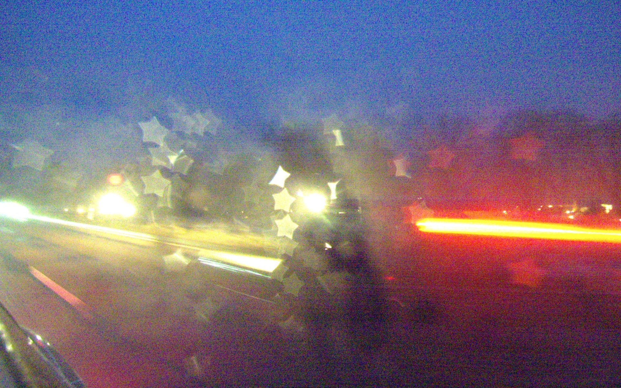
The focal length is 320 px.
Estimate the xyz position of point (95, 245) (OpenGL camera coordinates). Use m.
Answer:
(-6.88, -1.68, -10.58)

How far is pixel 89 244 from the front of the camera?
1083 centimetres

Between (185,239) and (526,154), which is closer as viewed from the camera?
(185,239)

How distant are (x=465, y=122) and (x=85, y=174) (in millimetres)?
52132

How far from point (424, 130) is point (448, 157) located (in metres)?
6.60

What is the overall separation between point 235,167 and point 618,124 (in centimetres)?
6819

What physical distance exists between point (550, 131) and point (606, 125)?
7691 mm

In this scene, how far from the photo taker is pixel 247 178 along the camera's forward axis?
7474cm

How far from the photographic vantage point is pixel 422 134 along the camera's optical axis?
2264 inches

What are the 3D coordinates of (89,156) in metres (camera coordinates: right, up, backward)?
(-11.78, 1.95, -17.60)

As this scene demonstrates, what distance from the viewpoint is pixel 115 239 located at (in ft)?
39.4

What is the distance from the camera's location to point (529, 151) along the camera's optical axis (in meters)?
45.4

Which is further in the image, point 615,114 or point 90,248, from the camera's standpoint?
point 615,114

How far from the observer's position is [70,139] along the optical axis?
3292 millimetres

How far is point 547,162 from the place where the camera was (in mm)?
42613

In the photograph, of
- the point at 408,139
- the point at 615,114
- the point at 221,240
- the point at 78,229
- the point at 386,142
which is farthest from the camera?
the point at 386,142

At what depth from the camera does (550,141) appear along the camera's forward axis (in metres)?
43.6

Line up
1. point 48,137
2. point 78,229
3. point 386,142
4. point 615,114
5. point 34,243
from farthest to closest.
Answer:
point 386,142
point 615,114
point 78,229
point 34,243
point 48,137

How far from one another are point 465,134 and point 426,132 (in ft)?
27.3

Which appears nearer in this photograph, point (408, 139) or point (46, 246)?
point (46, 246)

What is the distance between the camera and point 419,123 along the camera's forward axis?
2240 inches

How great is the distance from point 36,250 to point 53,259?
90.5 inches

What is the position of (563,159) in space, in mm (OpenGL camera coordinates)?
(33529, 4175, -42009)
